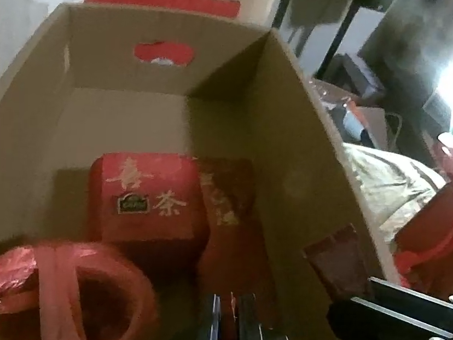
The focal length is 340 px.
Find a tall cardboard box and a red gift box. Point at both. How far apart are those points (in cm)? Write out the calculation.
Tall cardboard box: pixel (75, 97), depth ≈ 34.2 cm
Red gift box: pixel (145, 198), depth ≈ 20.5 cm
Difference in the image plane ≈ 17.6 cm
Depth difference = 34.2 - 20.5 = 13.7 cm
Total distance = sqrt(difference in the image plane^2 + depth difference^2) = sqrt(17.6^2 + 13.7^2) = 22.3 cm
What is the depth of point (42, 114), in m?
0.260
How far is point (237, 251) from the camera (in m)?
0.266
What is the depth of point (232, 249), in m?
0.266
